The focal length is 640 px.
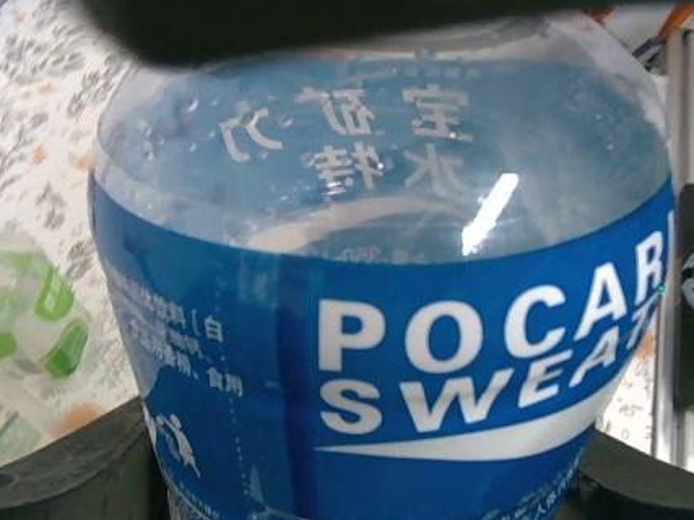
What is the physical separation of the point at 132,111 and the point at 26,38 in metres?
0.723

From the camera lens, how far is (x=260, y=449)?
61 millimetres

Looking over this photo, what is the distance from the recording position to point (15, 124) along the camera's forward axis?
0.602 m

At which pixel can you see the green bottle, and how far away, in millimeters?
(8, 299), 367 millimeters

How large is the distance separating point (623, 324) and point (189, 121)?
4.5 centimetres

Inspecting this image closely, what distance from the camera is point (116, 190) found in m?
0.061

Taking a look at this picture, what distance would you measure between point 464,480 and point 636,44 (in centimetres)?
72.0

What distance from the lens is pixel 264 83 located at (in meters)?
0.061

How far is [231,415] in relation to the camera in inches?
2.37

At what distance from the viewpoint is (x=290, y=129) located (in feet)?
0.187

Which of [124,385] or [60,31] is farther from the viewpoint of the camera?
[60,31]

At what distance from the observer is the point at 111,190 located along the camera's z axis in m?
0.062

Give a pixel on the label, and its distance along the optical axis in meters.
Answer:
[477, 364], 0.054 meters

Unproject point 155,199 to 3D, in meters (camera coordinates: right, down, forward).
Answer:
(-0.017, -0.005, 0.057)

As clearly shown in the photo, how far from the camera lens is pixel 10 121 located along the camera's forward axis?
0.605 m

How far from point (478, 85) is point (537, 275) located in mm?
18

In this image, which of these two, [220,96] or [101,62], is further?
[101,62]

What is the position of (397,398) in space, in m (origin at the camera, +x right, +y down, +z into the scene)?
(0.004, 0.012, 0.055)
